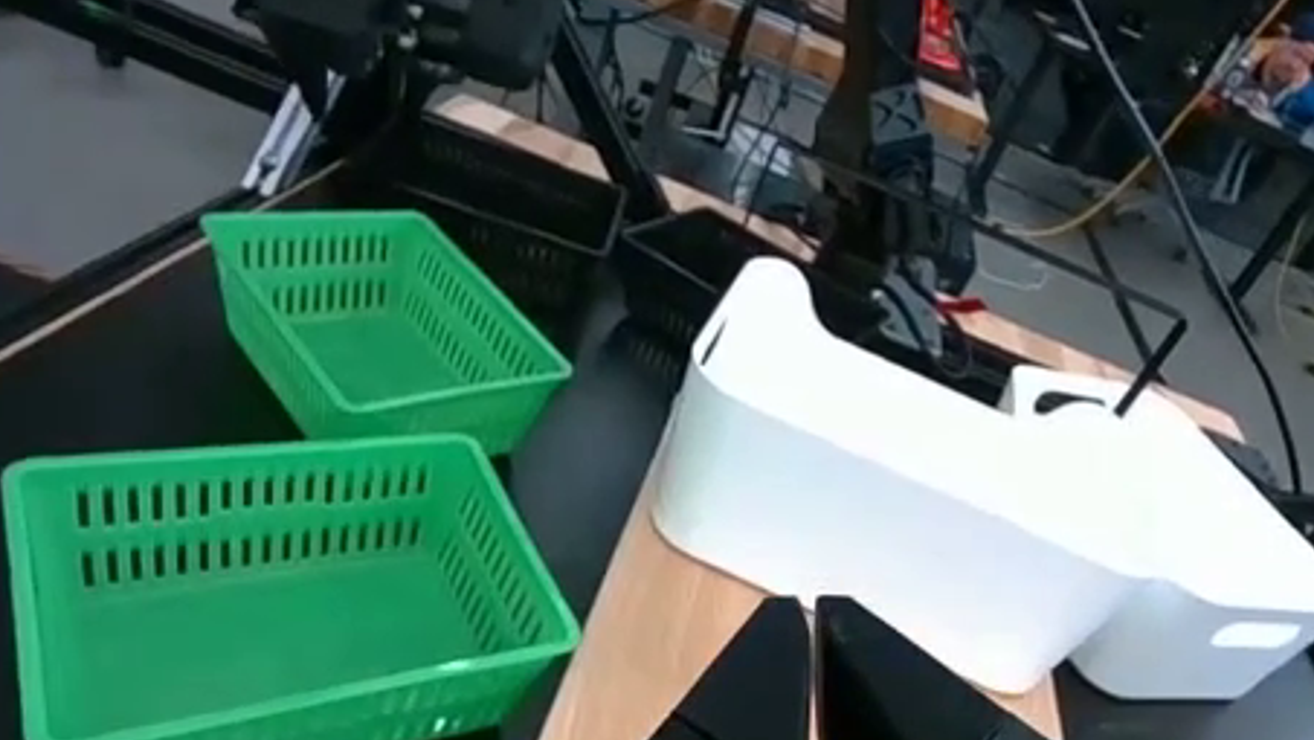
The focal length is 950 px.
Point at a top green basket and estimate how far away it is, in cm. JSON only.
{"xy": [393, 349], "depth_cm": 51.0}
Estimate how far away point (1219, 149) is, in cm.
435.1
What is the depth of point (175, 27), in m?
0.730
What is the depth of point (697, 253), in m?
0.674
